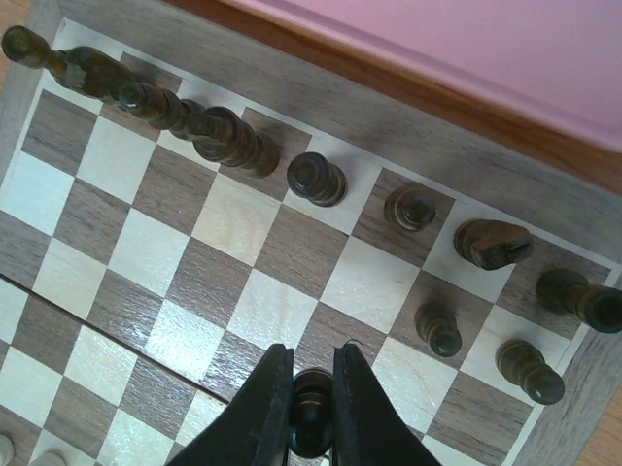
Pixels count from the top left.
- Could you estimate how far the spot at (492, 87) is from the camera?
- Looking through the camera, the spot at (492, 87) is about 6.4 in away.
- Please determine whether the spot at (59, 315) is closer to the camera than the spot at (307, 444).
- no
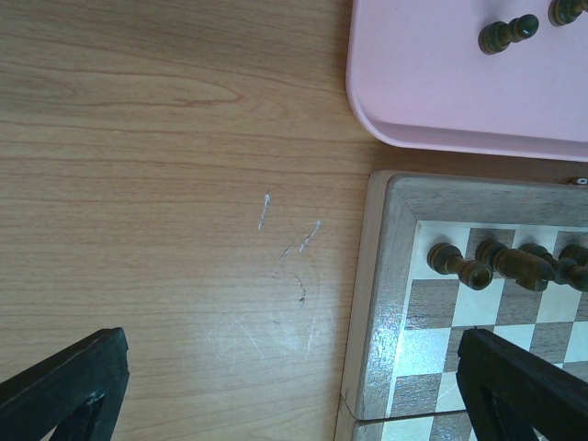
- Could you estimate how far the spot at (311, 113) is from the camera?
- Looking through the camera, the spot at (311, 113) is about 7.3 in away.
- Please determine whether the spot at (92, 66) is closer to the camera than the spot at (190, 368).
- yes
